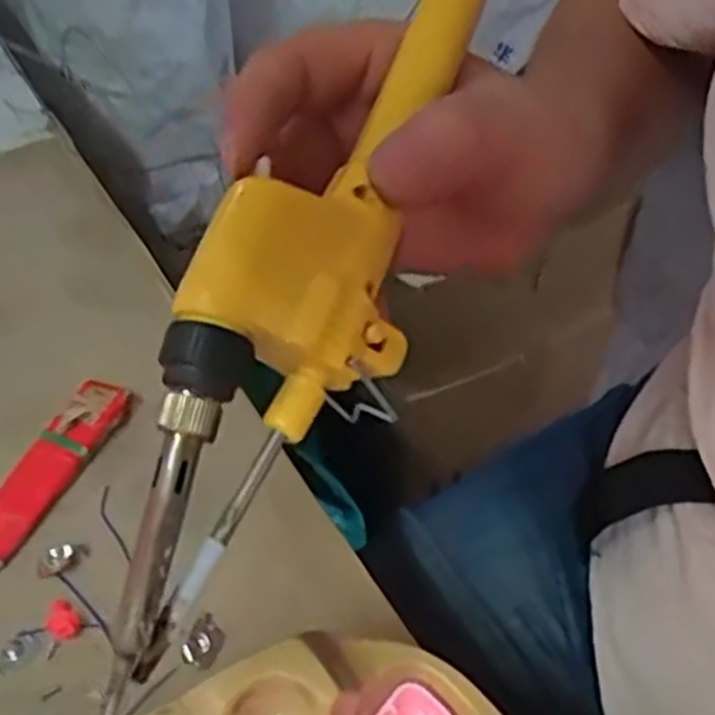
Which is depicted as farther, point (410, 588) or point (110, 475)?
point (410, 588)

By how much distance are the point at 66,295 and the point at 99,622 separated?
0.181 metres

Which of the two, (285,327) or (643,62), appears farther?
(643,62)

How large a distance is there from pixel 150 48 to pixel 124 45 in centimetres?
2.3

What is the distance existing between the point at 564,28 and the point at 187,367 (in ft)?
0.866

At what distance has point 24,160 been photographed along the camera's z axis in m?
0.455

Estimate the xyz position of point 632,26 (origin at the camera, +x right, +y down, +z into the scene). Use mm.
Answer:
(112, -135, 358)

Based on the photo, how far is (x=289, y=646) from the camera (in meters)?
0.216

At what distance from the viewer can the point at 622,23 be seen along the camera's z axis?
1.183ft

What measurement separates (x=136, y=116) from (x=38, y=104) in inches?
9.76

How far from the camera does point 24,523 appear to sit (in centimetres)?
30.1

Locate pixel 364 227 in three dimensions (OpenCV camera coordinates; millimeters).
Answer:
(1, -29, 196)

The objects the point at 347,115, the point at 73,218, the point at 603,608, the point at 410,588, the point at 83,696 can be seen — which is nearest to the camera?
the point at 347,115

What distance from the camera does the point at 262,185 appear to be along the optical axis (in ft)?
0.614

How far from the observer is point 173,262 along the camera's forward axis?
0.834 metres

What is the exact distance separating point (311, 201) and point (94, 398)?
178 millimetres

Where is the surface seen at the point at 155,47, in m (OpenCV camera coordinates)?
(-0.172, -0.264, 0.732)

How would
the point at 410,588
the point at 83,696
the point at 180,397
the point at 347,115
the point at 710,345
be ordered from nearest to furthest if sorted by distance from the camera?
the point at 180,397 < the point at 347,115 < the point at 83,696 < the point at 710,345 < the point at 410,588

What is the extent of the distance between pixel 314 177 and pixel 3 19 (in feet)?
1.883

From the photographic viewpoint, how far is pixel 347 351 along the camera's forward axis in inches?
7.43

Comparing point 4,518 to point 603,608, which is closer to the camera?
point 4,518

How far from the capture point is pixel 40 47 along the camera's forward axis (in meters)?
0.728

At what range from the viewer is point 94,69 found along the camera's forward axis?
0.726 metres
